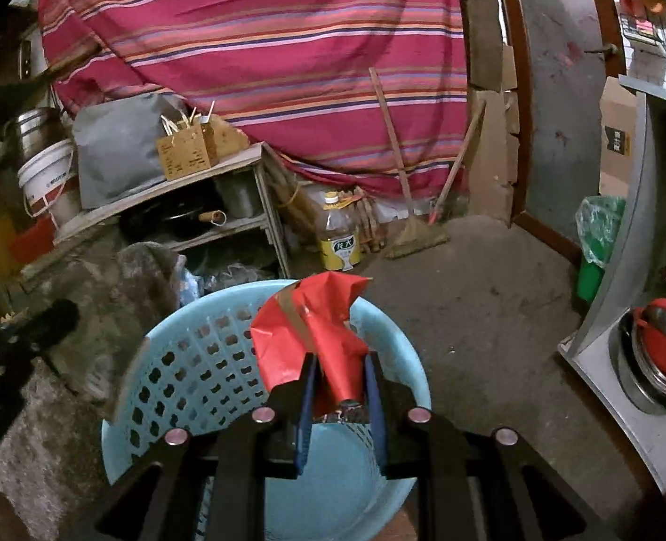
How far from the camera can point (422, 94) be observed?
1.10 m

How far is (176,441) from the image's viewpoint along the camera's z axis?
58 mm

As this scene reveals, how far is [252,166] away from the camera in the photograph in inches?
28.66

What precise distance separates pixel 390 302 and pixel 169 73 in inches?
48.57

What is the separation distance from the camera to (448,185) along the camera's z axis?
1299 millimetres

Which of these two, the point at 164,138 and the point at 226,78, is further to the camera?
the point at 226,78

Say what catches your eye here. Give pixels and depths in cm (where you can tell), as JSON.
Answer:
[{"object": "green bin", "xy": [597, 254]}, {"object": "crumpled red wrapper", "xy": [313, 327], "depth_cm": 12.0}, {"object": "oil bottle", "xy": [339, 239], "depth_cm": 106.4}]

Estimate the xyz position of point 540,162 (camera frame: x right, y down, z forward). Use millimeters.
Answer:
(960, -520, 1033)

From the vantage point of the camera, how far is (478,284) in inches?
39.75

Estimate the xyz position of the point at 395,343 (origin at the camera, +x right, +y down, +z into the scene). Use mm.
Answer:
(45, 52, 201)

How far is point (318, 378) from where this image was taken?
10.8 centimetres

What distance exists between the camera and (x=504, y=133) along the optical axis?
45.81 inches

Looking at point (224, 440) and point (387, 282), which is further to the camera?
point (387, 282)

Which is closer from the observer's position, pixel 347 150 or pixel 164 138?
pixel 164 138

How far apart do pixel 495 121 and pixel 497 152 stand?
0.17 metres

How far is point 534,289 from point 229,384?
3.598ft

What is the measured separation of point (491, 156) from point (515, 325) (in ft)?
3.03

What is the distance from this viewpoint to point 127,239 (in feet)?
2.79
